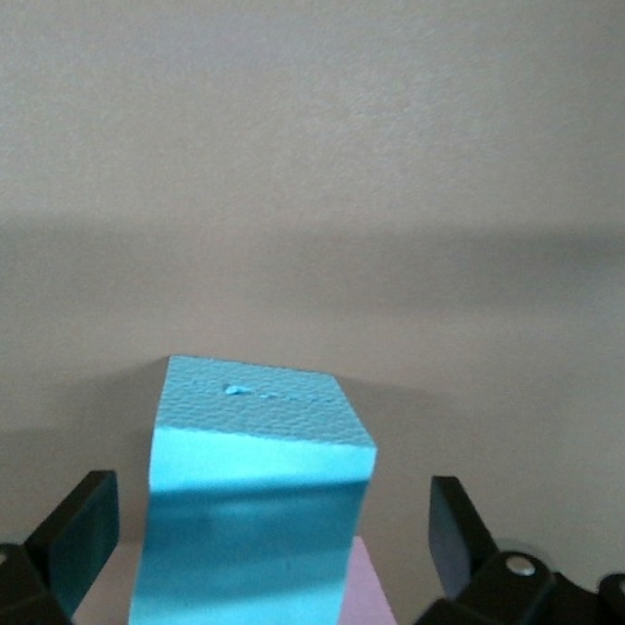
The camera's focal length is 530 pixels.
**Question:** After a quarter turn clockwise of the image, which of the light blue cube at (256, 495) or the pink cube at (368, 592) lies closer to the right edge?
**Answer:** the light blue cube

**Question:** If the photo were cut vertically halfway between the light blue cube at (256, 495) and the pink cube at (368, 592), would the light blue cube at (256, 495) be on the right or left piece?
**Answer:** left

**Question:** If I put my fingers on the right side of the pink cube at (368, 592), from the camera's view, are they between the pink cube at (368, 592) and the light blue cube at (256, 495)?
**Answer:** no

